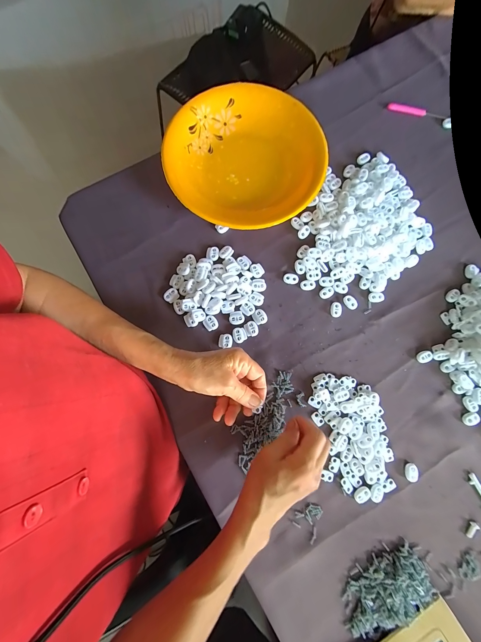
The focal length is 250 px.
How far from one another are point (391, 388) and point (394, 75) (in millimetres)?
560

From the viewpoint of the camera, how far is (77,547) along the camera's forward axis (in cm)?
20.0

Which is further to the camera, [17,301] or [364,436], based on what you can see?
[364,436]

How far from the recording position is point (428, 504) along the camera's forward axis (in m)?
0.330

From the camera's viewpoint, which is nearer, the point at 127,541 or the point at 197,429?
the point at 127,541

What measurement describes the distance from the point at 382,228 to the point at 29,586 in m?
0.523

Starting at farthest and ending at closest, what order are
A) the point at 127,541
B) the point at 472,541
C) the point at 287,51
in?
the point at 287,51
the point at 472,541
the point at 127,541

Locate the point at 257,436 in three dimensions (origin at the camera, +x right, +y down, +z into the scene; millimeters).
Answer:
(24, 158, 334)

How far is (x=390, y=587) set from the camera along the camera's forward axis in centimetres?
30.6

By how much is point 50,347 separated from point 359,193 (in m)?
0.453

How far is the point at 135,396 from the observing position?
292 mm

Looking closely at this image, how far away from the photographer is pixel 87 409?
21.9cm

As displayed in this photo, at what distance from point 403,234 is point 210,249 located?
0.984 feet

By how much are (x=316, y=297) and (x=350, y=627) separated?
0.423 metres

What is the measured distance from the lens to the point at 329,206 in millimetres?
387

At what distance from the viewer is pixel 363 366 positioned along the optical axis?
1.176ft

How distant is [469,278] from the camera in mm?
382

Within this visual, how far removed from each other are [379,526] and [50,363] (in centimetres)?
43.2

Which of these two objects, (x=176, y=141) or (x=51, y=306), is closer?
(x=51, y=306)

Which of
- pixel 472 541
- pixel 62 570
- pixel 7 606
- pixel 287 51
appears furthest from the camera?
pixel 287 51

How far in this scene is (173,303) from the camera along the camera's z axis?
364 mm

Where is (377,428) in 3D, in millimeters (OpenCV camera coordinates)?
(191, 149, 341)

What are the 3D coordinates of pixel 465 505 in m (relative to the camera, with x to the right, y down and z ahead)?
(0.304, 0.249, 0.332)
